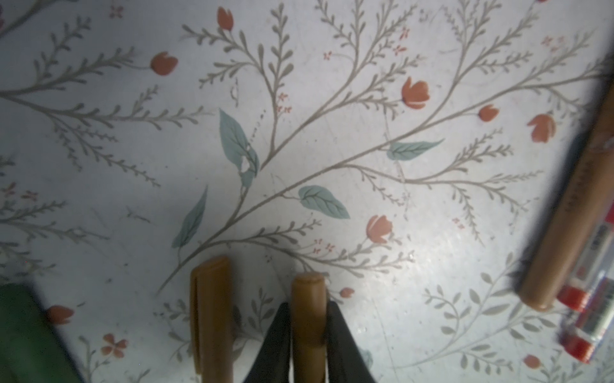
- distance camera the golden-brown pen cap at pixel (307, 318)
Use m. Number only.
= 0.077
